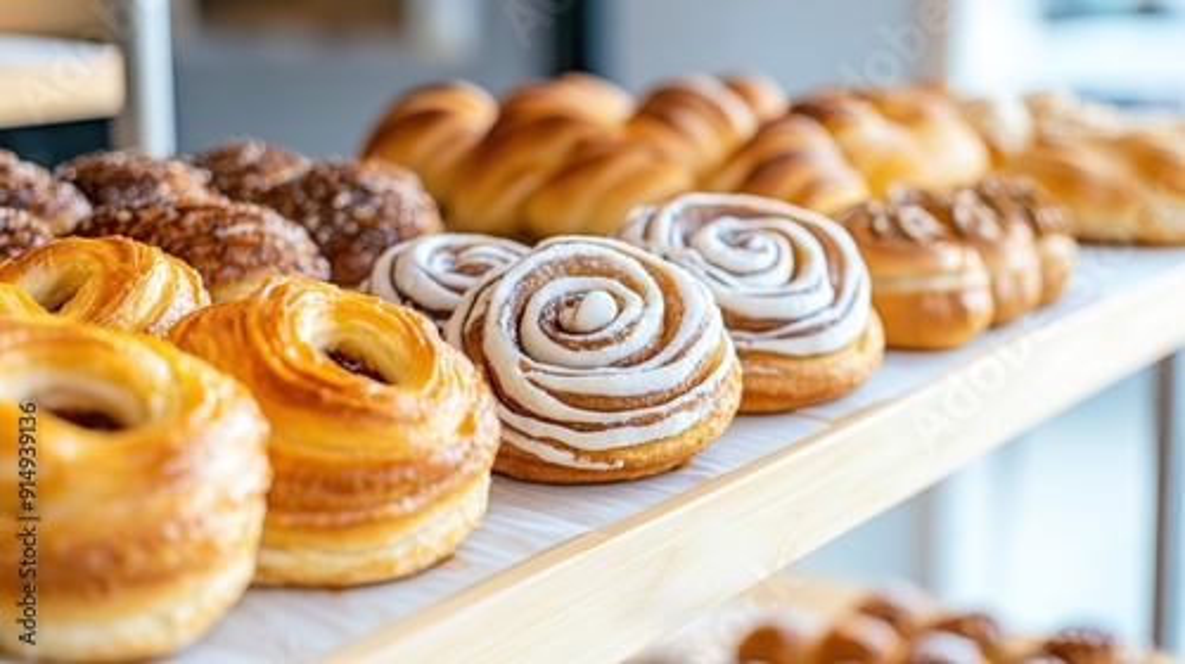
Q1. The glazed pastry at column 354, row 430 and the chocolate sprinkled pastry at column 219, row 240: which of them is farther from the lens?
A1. The chocolate sprinkled pastry

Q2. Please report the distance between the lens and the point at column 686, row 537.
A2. 81.5 centimeters

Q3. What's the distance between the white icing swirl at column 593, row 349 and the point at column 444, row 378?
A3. 8.8 centimeters

